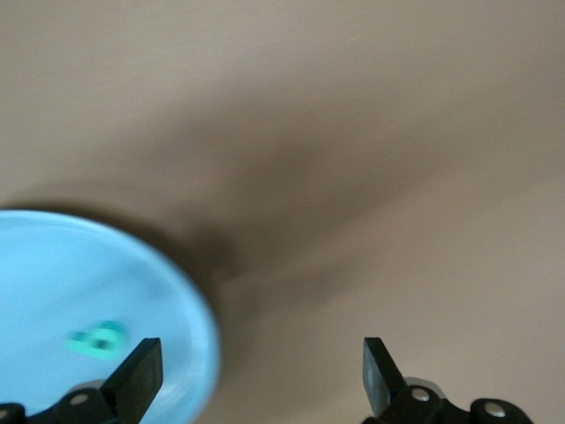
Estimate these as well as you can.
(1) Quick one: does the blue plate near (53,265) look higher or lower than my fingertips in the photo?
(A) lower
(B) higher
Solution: (B)
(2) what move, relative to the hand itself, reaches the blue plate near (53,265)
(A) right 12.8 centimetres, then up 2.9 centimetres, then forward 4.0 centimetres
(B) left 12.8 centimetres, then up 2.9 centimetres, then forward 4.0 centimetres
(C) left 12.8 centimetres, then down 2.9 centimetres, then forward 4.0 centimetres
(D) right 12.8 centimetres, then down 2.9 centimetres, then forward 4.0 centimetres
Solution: (B)
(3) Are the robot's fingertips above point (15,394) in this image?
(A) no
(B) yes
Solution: (B)
